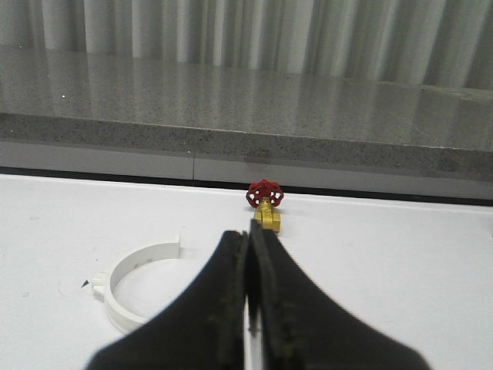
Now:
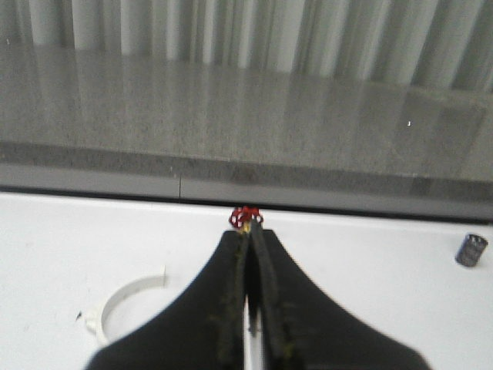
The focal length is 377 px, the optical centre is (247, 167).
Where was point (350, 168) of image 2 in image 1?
[374, 141]
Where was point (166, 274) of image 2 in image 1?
[180, 247]
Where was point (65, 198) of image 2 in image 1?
[74, 178]
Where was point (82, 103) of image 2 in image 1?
[93, 89]
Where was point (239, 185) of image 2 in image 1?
[255, 163]
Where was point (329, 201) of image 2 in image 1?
[351, 181]
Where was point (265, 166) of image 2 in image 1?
[283, 139]
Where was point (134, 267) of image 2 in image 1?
[146, 238]
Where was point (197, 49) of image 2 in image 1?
[208, 51]
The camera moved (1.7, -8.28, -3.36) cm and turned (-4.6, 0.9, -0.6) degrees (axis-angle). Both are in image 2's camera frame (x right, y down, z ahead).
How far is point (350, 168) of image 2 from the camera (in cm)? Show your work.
Same point in image 1: (374, 141)
Lens distortion: small
With the camera's turn undone = (374, 141) rotated by (4.6, -0.9, 0.6) degrees = (369, 112)
Parallax in y = 112 - 168 = -56 px
Pixels from centre = 112 - 167 = -55 px
Depth = (focal length * move down - pixels from centre * move ahead) / parallax = (377 * (-8.28) - (-55) * (-3.36)) / (-56) = (-3121.56 - 184.8) / (-56) = -3306.36 / (-56) = 59.0 cm
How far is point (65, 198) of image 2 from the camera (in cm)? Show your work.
Same point in image 1: (74, 178)
Lens distortion: small
With the camera's turn undone = (74, 178) rotated by (4.6, -0.9, 0.6) degrees = (67, 146)
Parallax in y = 146 - 198 = -52 px
Pixels from centre = 146 - 167 = -21 px
Depth = (focal length * move down - pixels from centre * move ahead) / parallax = (377 * (-8.28) - (-21) * (-3.36)) / (-52) = (-3121.56 - 70.56) / (-52) = -3192.12 / (-52) = 61.4 cm
